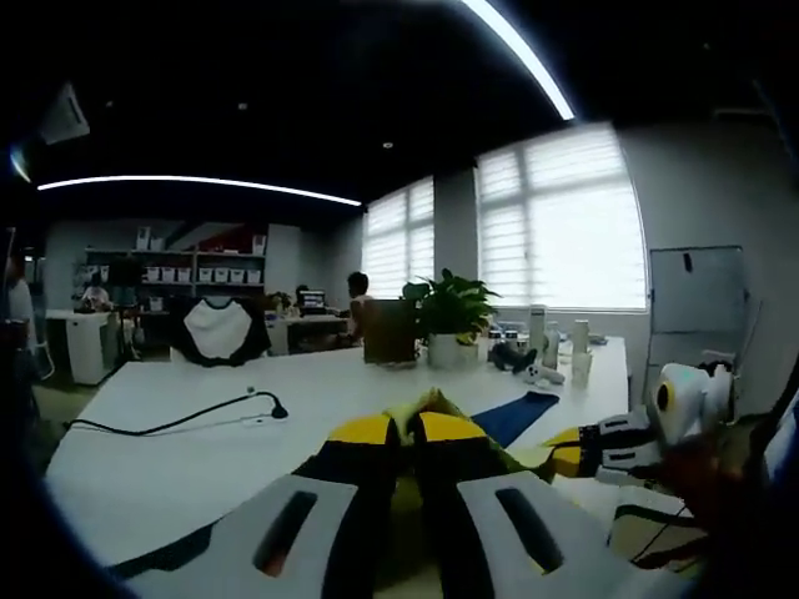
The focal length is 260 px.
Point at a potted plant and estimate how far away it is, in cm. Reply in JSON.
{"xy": [453, 311], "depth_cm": 93.7}
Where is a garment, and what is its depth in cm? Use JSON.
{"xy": [215, 336], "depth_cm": 85.9}
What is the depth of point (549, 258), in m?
2.19
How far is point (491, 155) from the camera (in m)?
2.60
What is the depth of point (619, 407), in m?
0.43
